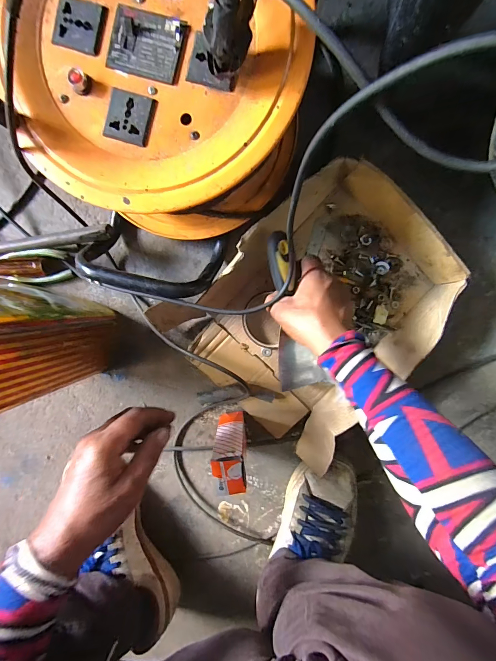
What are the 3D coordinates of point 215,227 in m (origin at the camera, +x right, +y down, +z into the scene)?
(-0.044, -0.143, 0.442)

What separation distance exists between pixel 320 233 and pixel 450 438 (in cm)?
30.6

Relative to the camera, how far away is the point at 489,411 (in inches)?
18.67

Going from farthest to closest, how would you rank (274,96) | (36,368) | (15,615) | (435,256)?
(435,256) → (36,368) → (274,96) → (15,615)

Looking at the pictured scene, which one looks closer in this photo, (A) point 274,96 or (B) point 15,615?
(B) point 15,615

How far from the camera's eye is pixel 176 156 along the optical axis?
0.296 m

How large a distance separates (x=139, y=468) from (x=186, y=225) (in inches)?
12.25

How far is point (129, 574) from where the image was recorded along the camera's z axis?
1.466 feet

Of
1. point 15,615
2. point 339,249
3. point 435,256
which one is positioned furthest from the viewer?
point 339,249

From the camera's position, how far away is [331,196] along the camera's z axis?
0.448 metres

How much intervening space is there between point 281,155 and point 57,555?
481 millimetres

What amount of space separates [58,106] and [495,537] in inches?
19.70

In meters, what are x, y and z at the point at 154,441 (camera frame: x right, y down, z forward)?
(-0.089, 0.107, 0.308)

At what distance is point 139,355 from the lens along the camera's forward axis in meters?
0.500

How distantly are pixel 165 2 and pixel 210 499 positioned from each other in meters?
0.610

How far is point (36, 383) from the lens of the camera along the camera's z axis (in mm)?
346

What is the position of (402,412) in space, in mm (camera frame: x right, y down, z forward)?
(137, 73, 284)

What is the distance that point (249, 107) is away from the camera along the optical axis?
11.02 inches

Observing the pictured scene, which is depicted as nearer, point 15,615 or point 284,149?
point 15,615

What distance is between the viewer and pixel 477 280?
47.7cm

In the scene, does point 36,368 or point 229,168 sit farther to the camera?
point 36,368

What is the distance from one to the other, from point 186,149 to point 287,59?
0.365 feet

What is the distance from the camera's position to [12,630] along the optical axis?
219 millimetres
